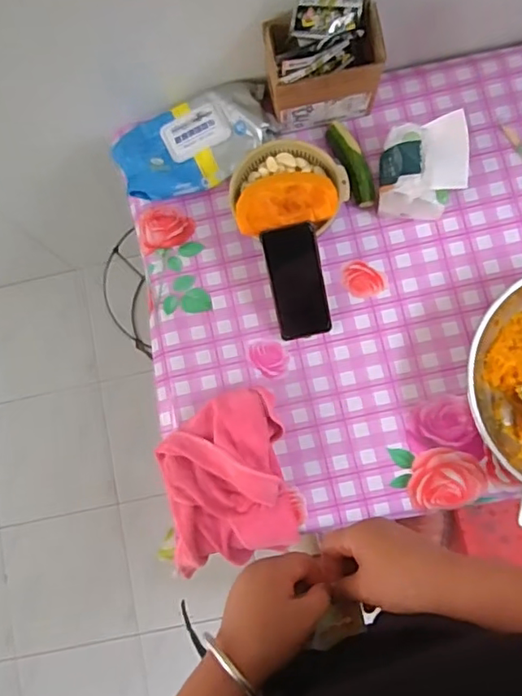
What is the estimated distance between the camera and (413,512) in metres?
0.771

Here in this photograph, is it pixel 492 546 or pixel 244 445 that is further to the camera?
pixel 492 546

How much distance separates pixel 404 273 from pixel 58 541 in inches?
40.45

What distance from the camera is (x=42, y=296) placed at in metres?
1.392

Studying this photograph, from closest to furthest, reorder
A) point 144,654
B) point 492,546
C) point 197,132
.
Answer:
point 197,132
point 492,546
point 144,654

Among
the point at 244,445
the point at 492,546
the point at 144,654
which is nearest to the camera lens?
the point at 244,445

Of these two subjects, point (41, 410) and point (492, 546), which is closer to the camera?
point (492, 546)

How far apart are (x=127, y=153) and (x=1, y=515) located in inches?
37.19

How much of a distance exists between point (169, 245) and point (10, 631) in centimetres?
101.1

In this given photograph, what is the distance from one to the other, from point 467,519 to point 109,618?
842 mm

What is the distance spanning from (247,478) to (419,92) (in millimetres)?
630

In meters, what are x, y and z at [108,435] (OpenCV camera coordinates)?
(-0.361, 0.207, 1.318)

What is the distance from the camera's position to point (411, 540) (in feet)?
1.436

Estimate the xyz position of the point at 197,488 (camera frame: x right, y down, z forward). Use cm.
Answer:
(-8.6, 19.0, 75.5)

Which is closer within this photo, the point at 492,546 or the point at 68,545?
the point at 492,546

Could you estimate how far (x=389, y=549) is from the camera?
1.441 feet

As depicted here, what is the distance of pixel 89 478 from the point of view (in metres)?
1.339

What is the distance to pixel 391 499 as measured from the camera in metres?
0.772

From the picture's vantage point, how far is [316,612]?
1.454 feet

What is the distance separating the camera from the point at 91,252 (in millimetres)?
1395

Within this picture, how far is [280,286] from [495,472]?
39.4 cm

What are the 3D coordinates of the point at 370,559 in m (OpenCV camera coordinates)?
(0.088, 0.169, 0.445)

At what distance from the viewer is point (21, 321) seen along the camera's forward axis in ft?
4.559
